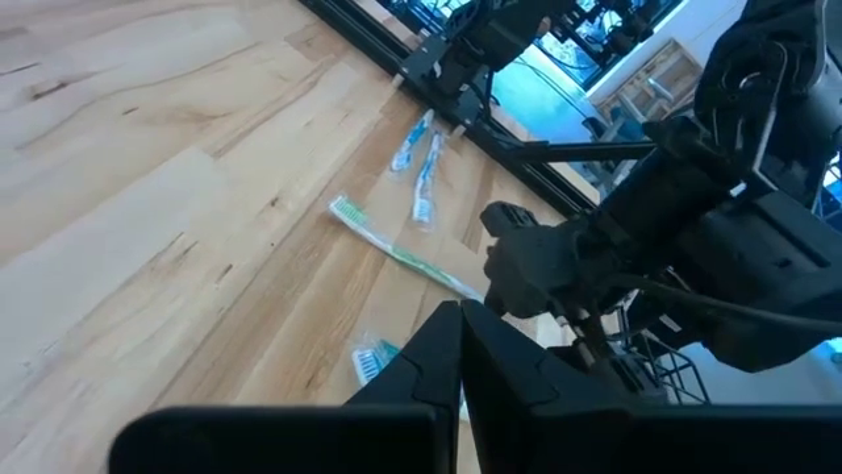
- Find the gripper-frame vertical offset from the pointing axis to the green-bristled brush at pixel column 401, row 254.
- 8.7 centimetres down
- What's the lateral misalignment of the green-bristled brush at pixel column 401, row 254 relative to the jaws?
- 3.1 centimetres left
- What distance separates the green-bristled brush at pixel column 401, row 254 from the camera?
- 38.3 centimetres
